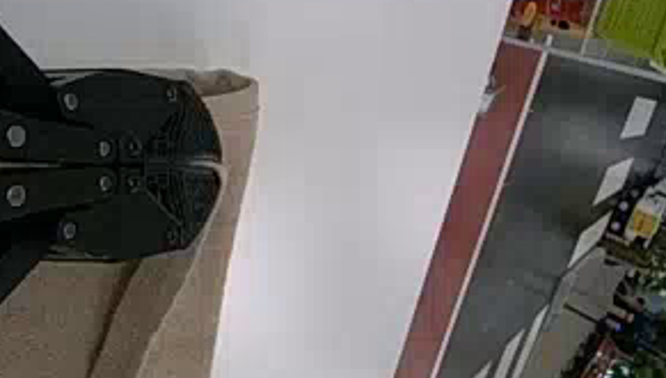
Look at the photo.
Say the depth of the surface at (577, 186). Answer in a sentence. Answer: The camera sees the surface at (577, 186) at a depth of 488.4 cm.
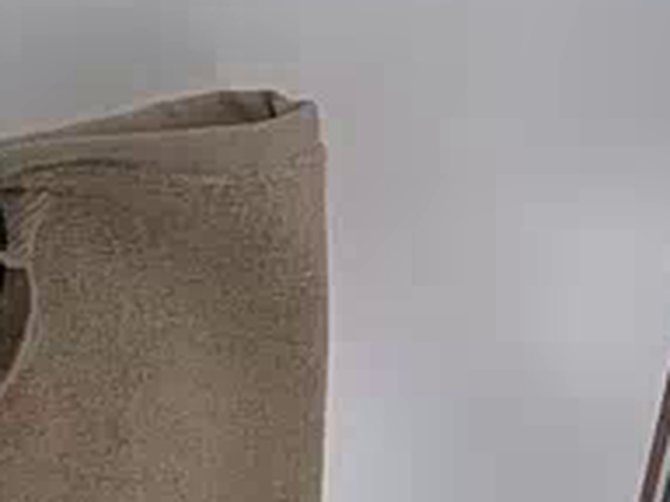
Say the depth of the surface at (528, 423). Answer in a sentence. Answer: The camera sees the surface at (528, 423) at a depth of 48.9 cm.
